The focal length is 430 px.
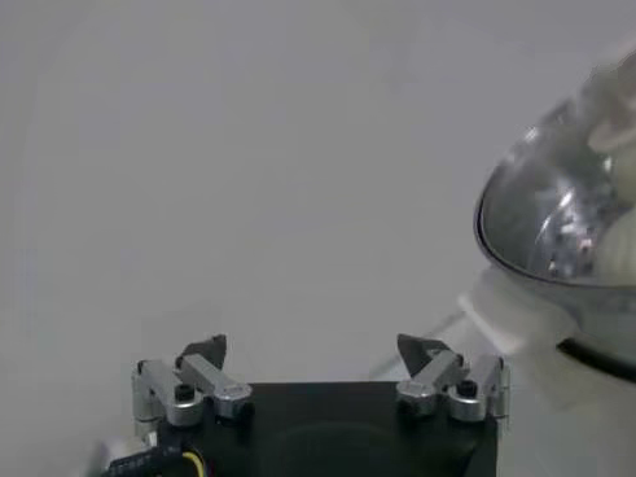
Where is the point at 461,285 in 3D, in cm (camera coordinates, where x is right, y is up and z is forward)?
(20.5, -6.8, 62.5)

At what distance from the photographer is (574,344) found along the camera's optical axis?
27.7 cm

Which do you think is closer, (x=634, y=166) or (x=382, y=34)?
(x=634, y=166)

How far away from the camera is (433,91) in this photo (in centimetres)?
53.9

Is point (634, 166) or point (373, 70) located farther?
point (373, 70)

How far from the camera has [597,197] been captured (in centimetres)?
37.3

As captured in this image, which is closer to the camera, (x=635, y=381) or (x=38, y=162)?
(x=635, y=381)

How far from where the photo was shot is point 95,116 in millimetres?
505

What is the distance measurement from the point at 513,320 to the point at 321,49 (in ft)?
1.261

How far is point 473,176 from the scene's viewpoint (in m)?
0.577

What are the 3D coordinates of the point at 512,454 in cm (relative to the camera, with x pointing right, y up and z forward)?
(18.8, -20.9, 42.1)

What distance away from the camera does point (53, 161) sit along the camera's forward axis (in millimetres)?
513

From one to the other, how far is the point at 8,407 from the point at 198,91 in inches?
21.46

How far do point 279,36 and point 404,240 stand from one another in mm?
306

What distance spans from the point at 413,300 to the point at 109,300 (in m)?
0.431

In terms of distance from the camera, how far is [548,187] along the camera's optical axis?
0.387 metres

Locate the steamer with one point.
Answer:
(597, 232)

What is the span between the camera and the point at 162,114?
0.513m
